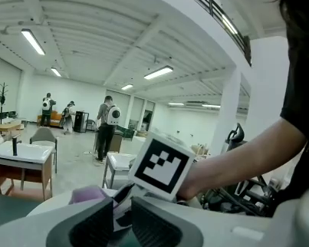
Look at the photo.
1. How far off is the thick square column at <228, 112> from whoever took this picture?
(A) 3.97 m
(B) 2.00 m
B
2. Looking at this photo, is the spot at <90, 110> or the spot at <189, 186> farther from where the picture was taken?
(A) the spot at <189, 186>
(B) the spot at <90, 110>
B
3. What's the distance from my viewpoint to the spot at <81, 71>?
(A) 5.78 m
(B) 4.09 m
B
4. Between the spot at <88, 119> and the thick square column at <228, 112>, how far is it?
(A) 0.68 m
(B) 2.55 m
(C) 1.32 m
(D) 4.94 m
D
5. Depth to the spot at <88, 119>, please.
(A) 2.39 m
(B) 1.24 m
(C) 4.60 m
(D) 0.65 m
C
